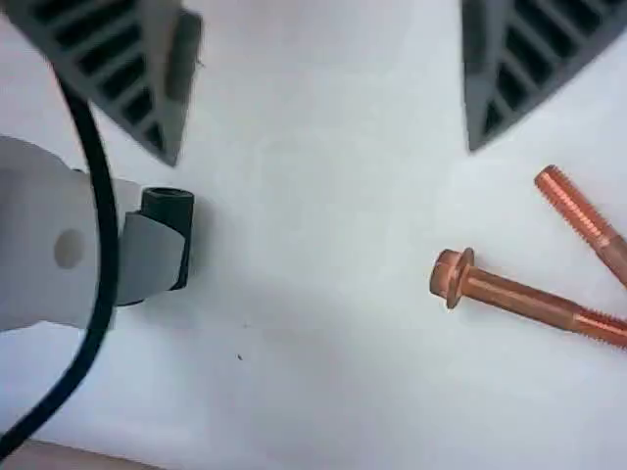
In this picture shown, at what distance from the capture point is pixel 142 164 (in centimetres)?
25.9

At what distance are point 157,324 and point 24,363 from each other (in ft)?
0.237

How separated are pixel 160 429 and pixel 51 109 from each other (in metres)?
0.191

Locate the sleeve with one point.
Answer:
[170,208]

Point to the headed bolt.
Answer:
(519, 299)

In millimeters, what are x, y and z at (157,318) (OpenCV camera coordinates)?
(-84, 51, 257)

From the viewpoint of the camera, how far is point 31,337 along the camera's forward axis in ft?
0.807

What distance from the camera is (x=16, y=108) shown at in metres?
0.247

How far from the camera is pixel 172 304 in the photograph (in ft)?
0.848

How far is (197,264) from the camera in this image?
26.1 cm

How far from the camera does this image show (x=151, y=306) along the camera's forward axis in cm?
25.7

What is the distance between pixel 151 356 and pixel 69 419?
0.175 feet

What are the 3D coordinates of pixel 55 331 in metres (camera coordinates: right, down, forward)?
(-0.138, 0.057, 0.249)

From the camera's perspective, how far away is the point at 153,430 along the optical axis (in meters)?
0.253

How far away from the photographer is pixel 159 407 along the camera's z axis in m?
0.256
